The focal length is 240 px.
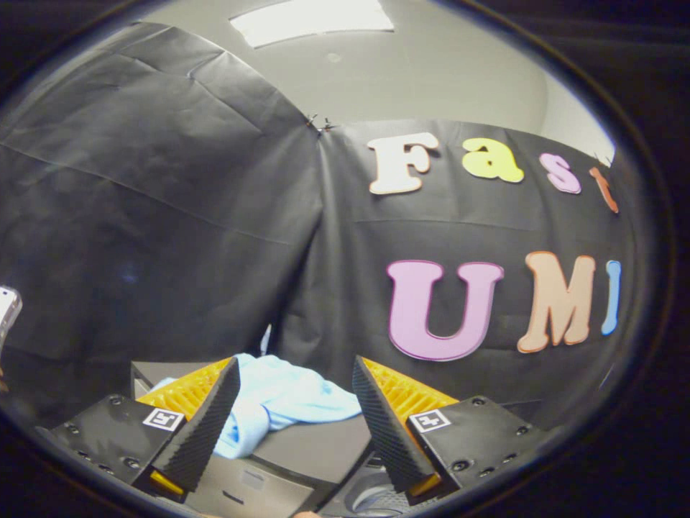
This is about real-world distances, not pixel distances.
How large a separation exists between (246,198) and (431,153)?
63.5 cm

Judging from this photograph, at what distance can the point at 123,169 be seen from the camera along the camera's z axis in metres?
0.234

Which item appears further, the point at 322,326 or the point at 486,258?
the point at 322,326

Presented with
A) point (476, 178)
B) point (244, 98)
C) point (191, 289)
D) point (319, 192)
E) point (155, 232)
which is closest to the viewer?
point (155, 232)

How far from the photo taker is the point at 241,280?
500mm

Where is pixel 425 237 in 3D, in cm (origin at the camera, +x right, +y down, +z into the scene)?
(22.9, -7.2, 64.0)

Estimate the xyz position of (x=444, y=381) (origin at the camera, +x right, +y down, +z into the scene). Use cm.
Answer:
(28.1, 36.1, 50.4)

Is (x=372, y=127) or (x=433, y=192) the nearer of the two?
(x=433, y=192)

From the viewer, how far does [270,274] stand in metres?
0.573

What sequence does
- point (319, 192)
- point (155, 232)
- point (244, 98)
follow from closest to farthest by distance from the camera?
point (155, 232), point (244, 98), point (319, 192)

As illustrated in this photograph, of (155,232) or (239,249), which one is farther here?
(239,249)

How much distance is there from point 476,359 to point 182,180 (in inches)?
32.30

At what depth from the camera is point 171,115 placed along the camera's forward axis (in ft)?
0.943

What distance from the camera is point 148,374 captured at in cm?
23.8

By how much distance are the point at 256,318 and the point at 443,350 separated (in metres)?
0.489

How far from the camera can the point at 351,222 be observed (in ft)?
2.469

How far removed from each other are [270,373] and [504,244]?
65.7cm

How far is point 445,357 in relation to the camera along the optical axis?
1.711 ft

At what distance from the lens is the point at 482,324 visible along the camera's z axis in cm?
50.2

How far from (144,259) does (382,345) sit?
2.022ft

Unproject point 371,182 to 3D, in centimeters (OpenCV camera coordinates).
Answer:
(9.7, -29.9, 76.6)

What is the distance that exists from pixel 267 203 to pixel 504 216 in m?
0.676

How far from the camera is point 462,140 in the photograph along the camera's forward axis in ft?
2.266
